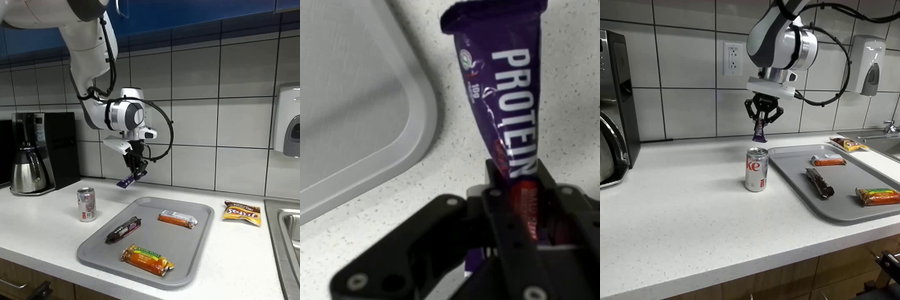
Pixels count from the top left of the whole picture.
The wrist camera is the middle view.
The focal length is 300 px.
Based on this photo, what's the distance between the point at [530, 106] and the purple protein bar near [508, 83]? 1.4cm
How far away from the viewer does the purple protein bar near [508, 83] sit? 12.4cm
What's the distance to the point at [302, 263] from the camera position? 29.2cm
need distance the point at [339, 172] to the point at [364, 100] 6.5cm
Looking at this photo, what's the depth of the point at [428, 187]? 27.4cm
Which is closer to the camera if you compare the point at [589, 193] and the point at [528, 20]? the point at [528, 20]
